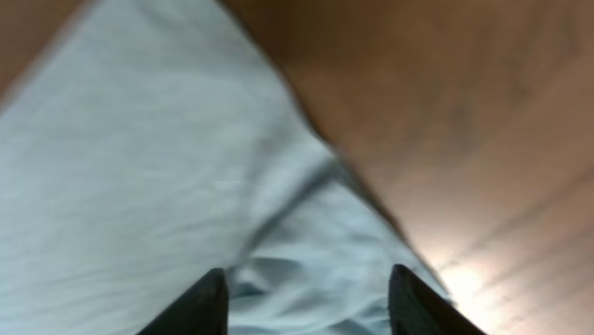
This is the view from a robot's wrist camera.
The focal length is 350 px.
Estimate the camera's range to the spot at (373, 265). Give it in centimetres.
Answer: Somewhere near 19.9 centimetres.
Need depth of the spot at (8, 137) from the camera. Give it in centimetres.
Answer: Maybe 22.5 centimetres.
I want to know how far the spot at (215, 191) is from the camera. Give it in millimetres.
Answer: Looks like 207 millimetres.
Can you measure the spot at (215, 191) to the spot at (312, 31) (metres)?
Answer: Somewhere around 0.104 metres.
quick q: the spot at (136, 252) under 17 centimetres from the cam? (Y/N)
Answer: N.
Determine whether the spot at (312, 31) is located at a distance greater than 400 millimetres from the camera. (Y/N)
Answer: N.
